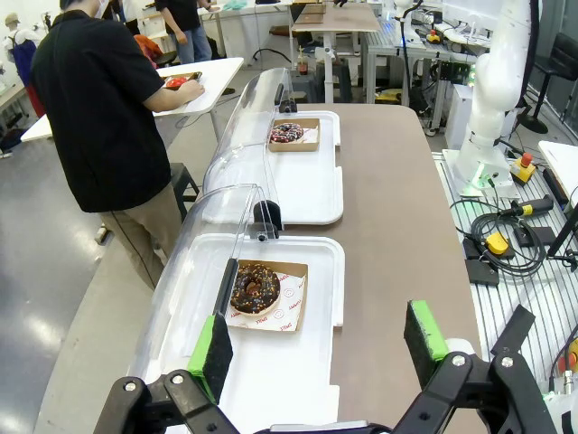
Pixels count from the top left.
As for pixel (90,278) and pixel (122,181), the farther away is pixel (90,278).
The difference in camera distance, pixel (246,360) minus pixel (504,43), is -12.2 centimeters.
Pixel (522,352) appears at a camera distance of 55.7 centimeters.
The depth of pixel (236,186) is 56.0 centimeters.
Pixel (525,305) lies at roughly 63.6 centimeters from the camera.
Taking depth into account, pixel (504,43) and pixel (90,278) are 224.2 centimeters apart.
